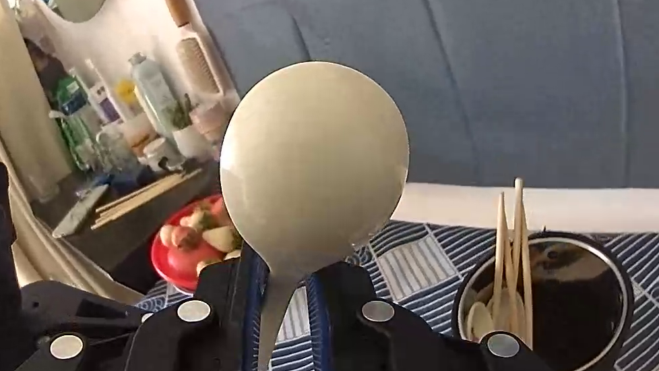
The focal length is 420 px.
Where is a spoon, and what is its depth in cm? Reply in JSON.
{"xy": [316, 139], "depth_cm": 7.7}
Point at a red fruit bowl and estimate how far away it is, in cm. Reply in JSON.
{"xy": [184, 276], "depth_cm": 46.5}
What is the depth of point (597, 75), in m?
0.320
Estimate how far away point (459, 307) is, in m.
0.195
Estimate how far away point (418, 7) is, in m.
0.418
